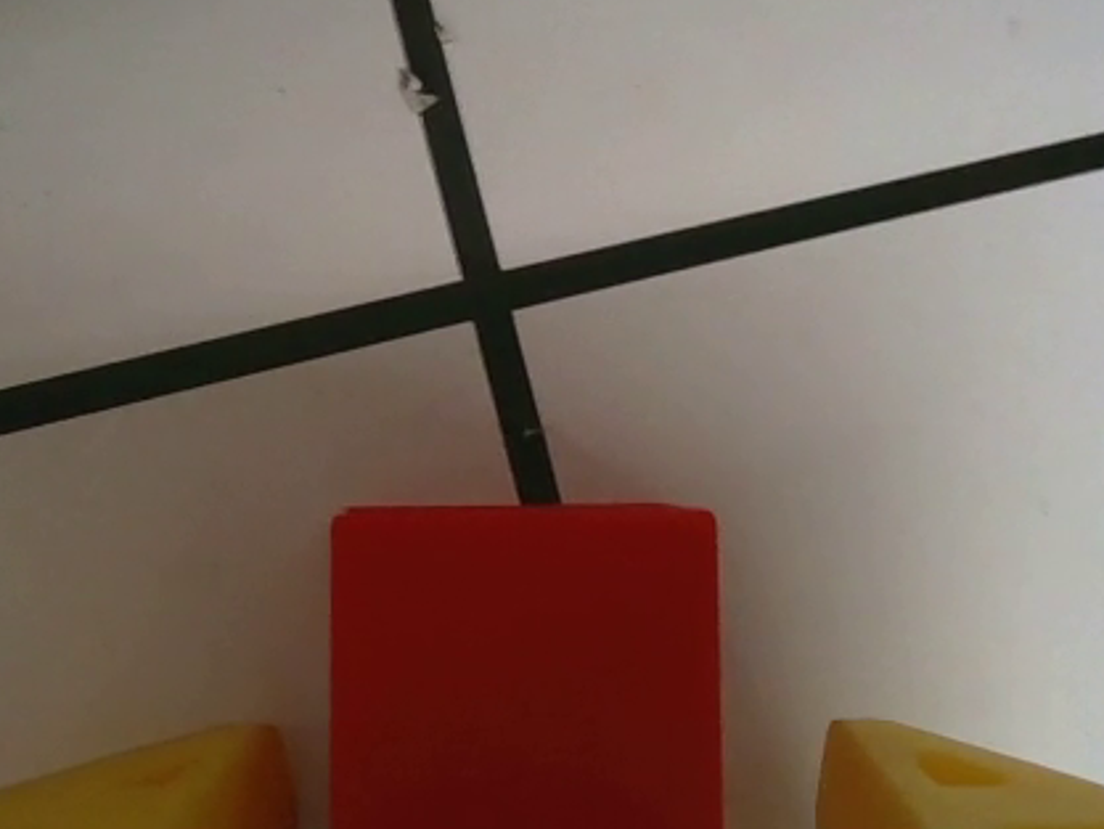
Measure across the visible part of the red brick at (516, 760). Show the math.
Actual size: about 2.9 cm
Endpoints: (332, 760), (721, 760)
Size in pixels = 721 - 332 = 389 px
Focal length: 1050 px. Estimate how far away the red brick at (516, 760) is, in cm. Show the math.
Depth = focal length * actual size / size in pixels = 1050 * 2.9 / 389 = 7.8 cm
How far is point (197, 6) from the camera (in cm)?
9.8
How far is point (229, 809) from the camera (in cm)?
7.7
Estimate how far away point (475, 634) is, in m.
0.08
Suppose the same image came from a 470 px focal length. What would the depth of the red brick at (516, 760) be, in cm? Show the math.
Depth = focal length * actual size / size in pixels = 470 * 2.9 / 389 = 3.5 cm
